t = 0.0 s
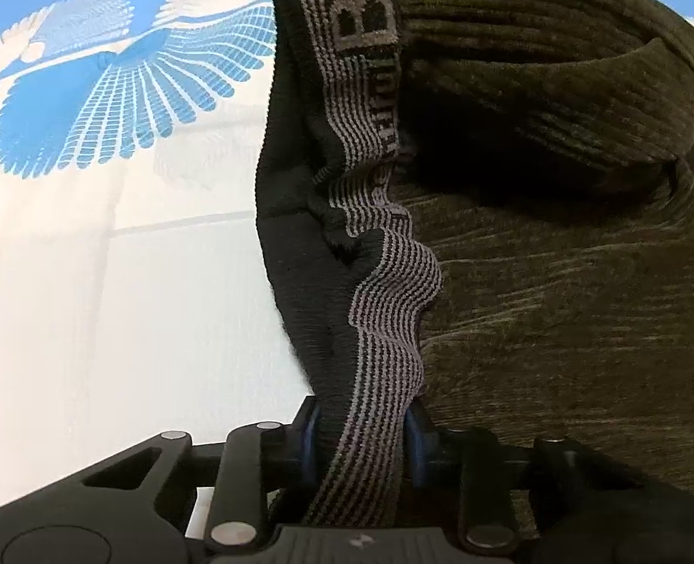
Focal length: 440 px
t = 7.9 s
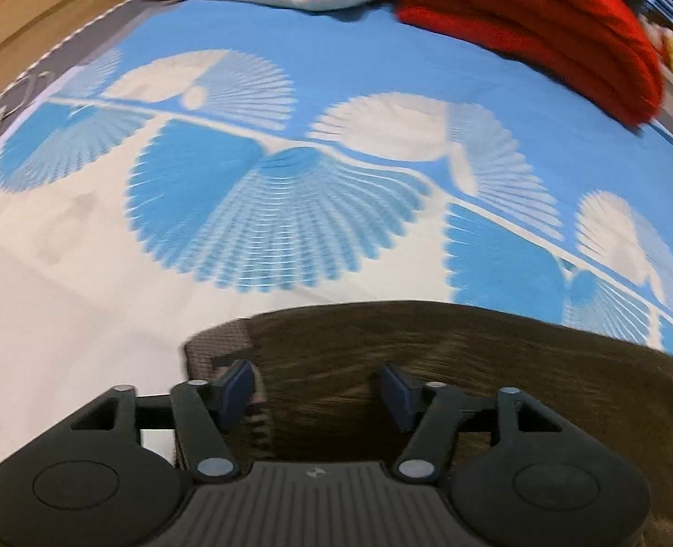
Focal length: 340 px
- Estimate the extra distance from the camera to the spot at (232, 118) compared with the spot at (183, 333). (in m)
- 0.104m
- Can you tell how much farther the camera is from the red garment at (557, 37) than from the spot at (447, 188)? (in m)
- 0.095m
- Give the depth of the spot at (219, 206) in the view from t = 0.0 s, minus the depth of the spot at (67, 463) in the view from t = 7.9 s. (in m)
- 0.196m
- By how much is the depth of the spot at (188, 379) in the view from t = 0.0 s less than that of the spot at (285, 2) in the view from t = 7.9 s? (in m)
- 0.267m
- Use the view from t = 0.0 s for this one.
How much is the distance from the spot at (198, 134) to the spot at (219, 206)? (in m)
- 0.065m
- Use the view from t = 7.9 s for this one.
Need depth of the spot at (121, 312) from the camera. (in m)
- 0.207m
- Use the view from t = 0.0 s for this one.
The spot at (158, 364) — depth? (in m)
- 0.200m
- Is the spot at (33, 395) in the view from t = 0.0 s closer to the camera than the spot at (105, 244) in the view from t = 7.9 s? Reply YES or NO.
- YES
